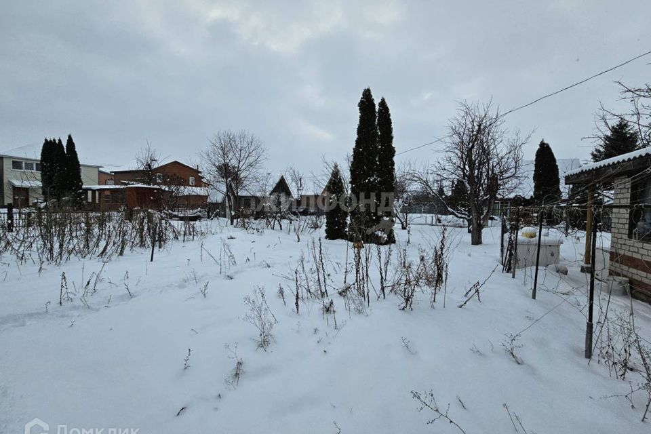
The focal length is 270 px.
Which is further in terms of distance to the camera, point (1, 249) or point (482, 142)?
point (482, 142)

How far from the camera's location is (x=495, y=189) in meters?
9.81

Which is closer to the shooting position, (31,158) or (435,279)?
(435,279)

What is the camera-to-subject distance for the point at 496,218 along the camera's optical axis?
70.8 ft

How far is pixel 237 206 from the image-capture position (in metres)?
16.0

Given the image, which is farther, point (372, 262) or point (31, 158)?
point (31, 158)

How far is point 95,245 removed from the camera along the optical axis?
5.47m

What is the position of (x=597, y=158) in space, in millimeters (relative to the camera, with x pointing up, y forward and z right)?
(3625, 16500, 16826)

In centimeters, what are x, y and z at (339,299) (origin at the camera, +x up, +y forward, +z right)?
(-112, 362, 19)

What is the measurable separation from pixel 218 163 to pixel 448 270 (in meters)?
18.1

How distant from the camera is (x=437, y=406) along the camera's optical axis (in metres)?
1.96

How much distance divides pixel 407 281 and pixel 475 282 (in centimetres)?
228

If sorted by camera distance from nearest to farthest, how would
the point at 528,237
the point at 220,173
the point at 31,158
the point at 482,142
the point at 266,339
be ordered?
the point at 266,339 → the point at 528,237 → the point at 482,142 → the point at 220,173 → the point at 31,158

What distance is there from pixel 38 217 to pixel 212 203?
1916cm

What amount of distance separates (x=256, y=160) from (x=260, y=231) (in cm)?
1134

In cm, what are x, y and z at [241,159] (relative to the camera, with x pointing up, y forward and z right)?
(418, 1945, -615)

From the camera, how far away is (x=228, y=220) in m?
15.2

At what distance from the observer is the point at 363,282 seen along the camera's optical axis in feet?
12.0

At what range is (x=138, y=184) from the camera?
21078mm

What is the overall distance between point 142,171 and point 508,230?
2191 cm

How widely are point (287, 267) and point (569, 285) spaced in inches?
217

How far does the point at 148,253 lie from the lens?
5871 mm

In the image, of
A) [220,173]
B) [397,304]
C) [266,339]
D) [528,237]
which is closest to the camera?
[266,339]
